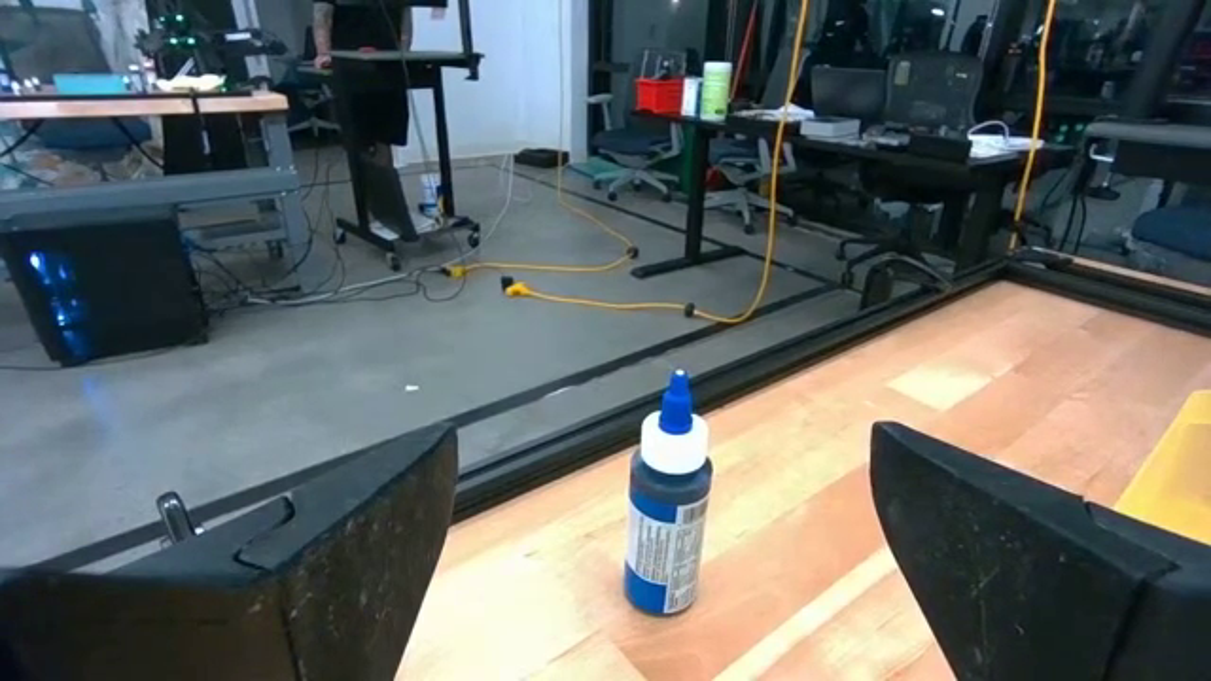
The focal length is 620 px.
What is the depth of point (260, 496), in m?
1.512
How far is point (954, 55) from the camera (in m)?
2.863
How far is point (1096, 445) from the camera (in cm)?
41.1
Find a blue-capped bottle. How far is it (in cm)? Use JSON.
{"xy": [670, 464], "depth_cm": 24.4}
